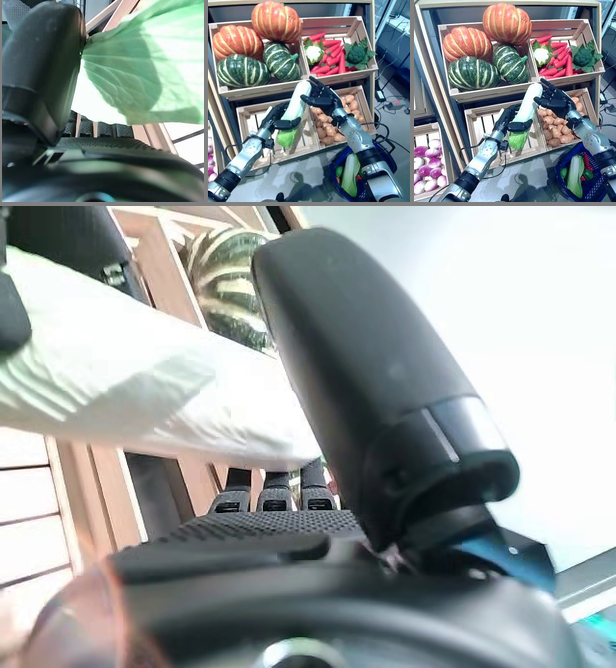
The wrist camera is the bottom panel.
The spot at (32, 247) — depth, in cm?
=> 15.8 cm.
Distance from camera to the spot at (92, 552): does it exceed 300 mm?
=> Yes.
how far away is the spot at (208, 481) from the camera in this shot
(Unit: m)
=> 0.326 m.
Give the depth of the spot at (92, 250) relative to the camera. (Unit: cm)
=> 16.8 cm.
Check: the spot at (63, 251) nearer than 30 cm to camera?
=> Yes.
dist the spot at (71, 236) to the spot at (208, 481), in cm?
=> 23.4 cm.
